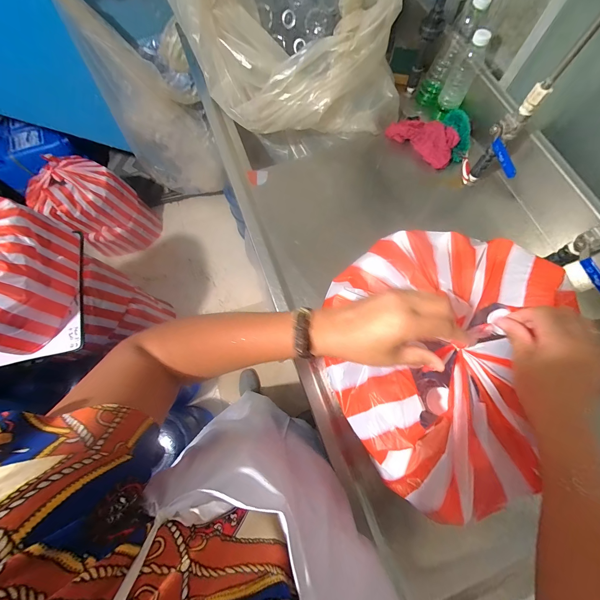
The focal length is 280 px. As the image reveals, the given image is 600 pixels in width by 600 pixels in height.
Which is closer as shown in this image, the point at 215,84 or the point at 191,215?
the point at 215,84

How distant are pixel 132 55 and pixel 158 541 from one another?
1.330 meters

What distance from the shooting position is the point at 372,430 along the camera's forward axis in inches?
11.33

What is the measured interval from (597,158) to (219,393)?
4.868 ft

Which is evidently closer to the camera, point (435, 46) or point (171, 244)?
point (435, 46)

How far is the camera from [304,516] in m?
0.258

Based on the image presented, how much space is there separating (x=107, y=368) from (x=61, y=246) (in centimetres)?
79.2

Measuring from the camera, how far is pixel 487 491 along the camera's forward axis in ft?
0.927

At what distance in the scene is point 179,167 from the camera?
1437 millimetres

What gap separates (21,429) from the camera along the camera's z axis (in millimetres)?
187

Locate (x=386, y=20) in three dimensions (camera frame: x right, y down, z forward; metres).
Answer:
(0.175, -0.563, 0.558)

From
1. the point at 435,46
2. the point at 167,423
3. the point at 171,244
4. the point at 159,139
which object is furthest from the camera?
the point at 171,244

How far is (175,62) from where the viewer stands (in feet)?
3.154

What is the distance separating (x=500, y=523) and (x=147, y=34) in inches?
65.69

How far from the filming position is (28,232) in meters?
0.697

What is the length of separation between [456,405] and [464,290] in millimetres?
137

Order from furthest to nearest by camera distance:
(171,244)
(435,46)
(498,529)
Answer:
1. (171,244)
2. (435,46)
3. (498,529)

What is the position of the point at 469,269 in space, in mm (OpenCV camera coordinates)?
(213, -38, 348)

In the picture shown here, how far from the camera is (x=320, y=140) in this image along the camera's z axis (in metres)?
0.730

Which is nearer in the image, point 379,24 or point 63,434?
point 63,434

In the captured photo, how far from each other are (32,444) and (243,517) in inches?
6.20

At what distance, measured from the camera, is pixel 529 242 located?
58.5 centimetres

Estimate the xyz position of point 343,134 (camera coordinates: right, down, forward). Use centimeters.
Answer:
(10.9, -41.4, 69.4)
